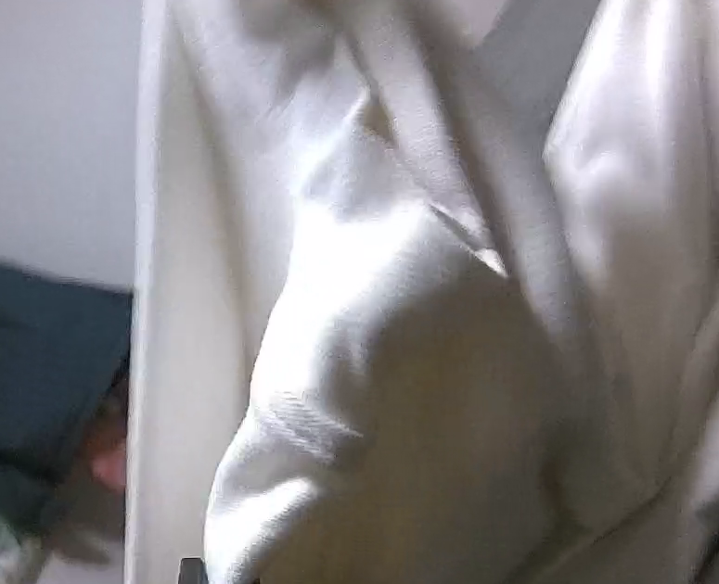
point (18, 390) depth (from camera) - 1.33 m.
camera-to-point (91, 539) distance - 1.54 m.
farther object (point (16, 547) | point (46, 222)) - Point (46, 222).
point (27, 186) z distance from camera - 1.69 m.
depth reading for point (57, 209) - 1.70 m.
point (29, 109) distance from lens - 1.69 m.
